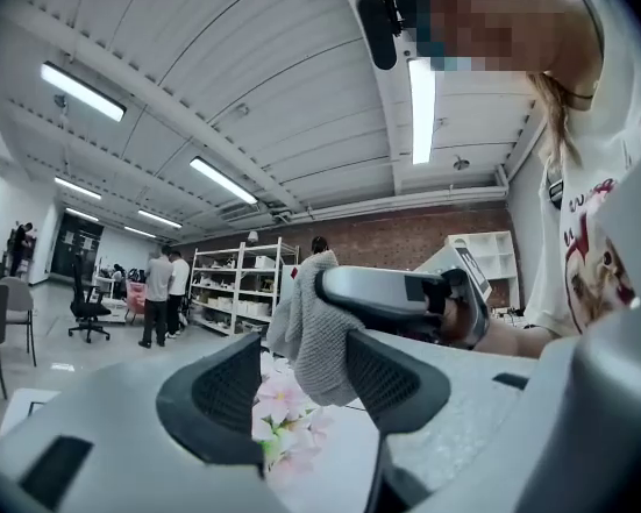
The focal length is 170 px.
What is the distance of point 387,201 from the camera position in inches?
109.48

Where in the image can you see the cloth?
(314, 325)

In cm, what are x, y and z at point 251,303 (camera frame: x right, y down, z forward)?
(-127.3, 88.6, 310.1)

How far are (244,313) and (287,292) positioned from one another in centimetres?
103.5

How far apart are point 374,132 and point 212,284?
4.436 meters

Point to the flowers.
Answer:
[287, 411]

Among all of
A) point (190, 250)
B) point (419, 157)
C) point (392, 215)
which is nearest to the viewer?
point (419, 157)

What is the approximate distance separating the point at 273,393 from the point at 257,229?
4.300 metres

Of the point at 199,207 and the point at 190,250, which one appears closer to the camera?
the point at 199,207

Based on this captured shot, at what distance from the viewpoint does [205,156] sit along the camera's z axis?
2.173 metres

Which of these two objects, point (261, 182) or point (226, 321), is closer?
point (261, 182)

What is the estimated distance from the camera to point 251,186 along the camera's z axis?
307.0cm

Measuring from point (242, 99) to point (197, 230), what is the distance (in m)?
4.851

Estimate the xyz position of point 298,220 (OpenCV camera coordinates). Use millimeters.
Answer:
(-459, -758, 3607)

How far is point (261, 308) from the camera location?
121.61 inches

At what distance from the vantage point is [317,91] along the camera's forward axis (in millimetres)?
1347

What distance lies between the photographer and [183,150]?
6.449 feet

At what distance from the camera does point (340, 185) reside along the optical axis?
2.999 meters

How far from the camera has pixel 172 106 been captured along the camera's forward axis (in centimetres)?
114.9
